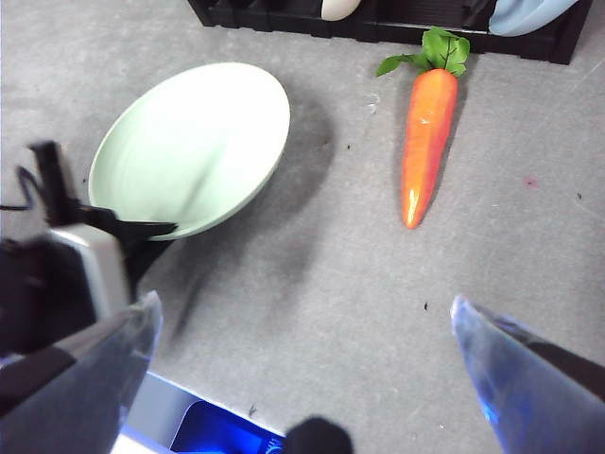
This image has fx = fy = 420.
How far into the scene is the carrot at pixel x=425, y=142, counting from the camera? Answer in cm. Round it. 35 centimetres
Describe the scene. A toy-like carrot with green leaves lies on a worn grey surface. To its left, a black gripper holds a pale green oval dish by its edge, with a black rack partly visible at the top. Blurry translucent gripper fingers show at the lower left and right, and part of a blue container is at the bottom.
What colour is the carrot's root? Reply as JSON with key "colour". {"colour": "orange"}
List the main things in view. Carrot, pale green dish, black rack, robot grippers, blue bin
